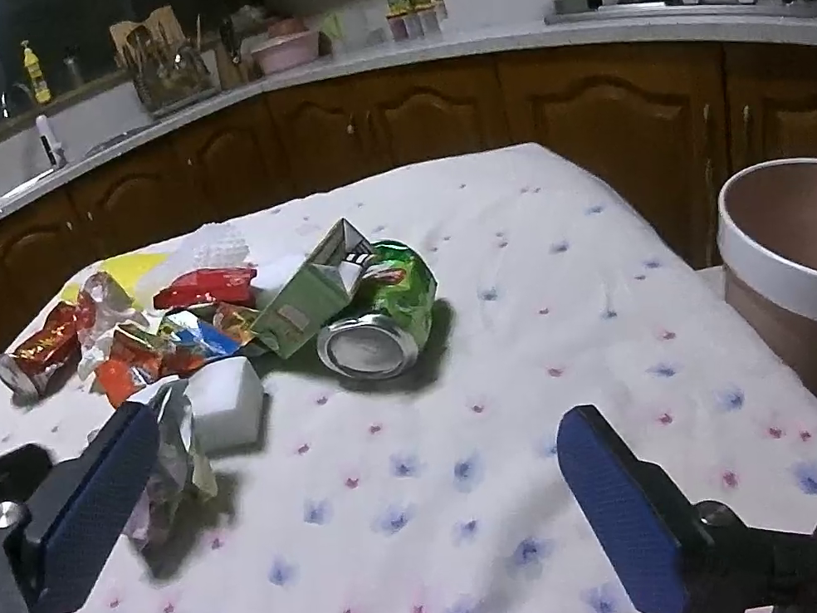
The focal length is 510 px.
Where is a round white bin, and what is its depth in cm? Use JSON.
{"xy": [794, 219], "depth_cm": 32.3}
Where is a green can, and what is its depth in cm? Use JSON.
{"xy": [384, 328], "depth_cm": 26.7}
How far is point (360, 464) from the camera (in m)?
0.24
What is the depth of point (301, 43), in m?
1.98
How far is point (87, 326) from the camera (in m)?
0.37
